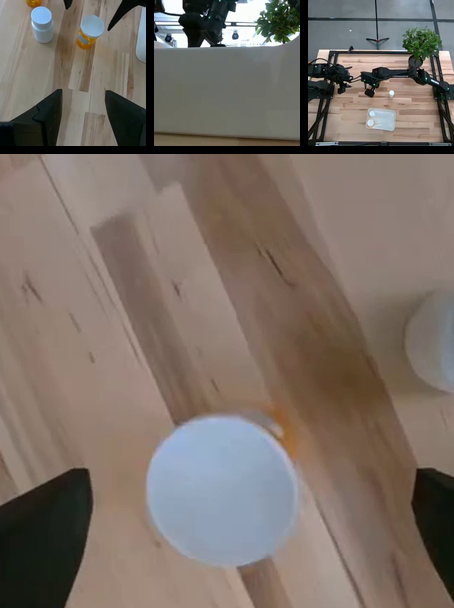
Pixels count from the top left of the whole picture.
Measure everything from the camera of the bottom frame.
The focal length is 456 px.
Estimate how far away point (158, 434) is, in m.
0.20
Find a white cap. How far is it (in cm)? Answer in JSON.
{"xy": [221, 489], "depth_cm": 13.3}
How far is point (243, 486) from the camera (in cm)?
13.2
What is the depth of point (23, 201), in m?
0.20
